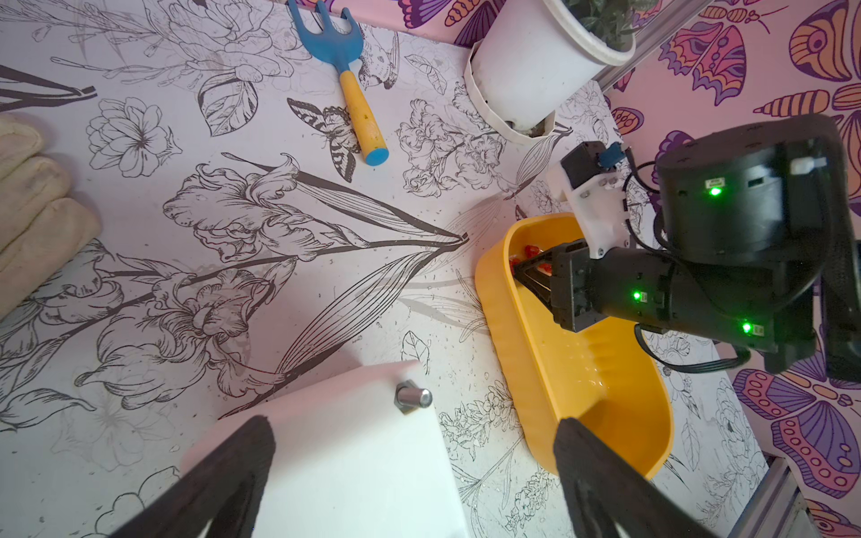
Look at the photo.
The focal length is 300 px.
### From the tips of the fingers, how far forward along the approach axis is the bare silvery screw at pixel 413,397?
42 millimetres.

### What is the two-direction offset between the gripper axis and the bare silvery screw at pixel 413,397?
Left by 1 millimetre / down by 34 millimetres.

